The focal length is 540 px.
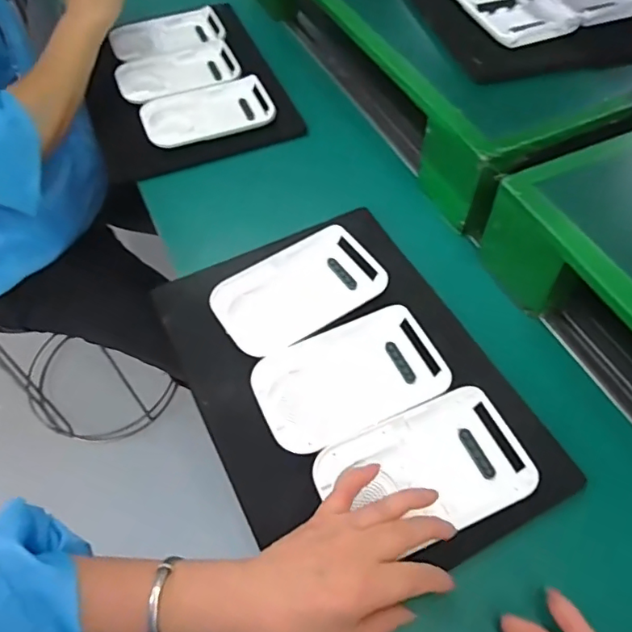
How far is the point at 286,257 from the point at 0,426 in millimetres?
1020

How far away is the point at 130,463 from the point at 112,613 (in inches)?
37.13

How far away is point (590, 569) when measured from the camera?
0.492 metres

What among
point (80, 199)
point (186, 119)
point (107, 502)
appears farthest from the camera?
point (107, 502)

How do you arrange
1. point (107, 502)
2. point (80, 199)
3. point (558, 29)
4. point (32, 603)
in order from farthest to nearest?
1. point (107, 502)
2. point (80, 199)
3. point (558, 29)
4. point (32, 603)

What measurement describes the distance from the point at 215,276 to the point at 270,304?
0.205ft

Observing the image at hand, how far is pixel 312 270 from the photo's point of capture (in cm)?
52.9

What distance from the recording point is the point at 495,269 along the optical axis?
531 mm

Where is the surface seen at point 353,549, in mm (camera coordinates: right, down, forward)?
(23, 147, 337)

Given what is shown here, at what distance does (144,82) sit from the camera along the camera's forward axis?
714mm

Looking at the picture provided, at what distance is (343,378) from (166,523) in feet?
3.125

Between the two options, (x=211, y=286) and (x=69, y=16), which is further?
(x=69, y=16)

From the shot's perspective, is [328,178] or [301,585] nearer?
[301,585]

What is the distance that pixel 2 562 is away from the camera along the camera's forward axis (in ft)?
1.046

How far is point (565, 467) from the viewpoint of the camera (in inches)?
16.36

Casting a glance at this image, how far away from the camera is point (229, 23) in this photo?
2.627 ft

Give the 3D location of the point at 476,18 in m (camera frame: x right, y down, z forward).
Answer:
(0.175, -0.325, 0.590)

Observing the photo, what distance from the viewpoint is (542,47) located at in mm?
568

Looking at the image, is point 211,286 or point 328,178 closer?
point 211,286

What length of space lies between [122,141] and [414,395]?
501mm

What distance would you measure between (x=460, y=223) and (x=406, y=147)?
0.143 m

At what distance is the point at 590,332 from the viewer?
516 millimetres

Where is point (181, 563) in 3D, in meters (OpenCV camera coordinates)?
(-0.090, 0.165, 0.356)
